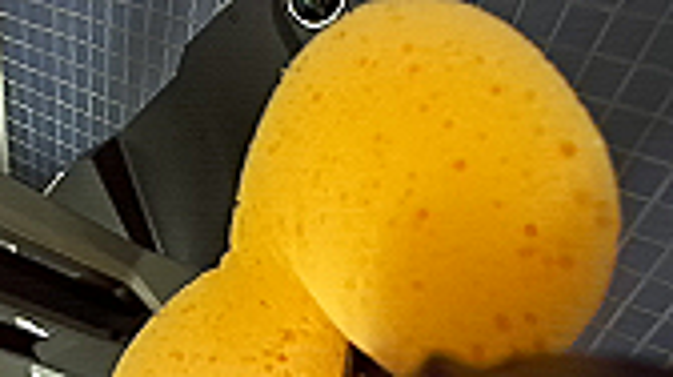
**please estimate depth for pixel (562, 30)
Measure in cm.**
44.9cm

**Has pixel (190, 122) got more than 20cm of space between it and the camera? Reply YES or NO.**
YES

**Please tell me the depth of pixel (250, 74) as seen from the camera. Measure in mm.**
315mm

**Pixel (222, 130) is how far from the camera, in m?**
0.342m

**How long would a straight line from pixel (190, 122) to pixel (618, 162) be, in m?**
0.561m

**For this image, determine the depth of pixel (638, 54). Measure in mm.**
429mm

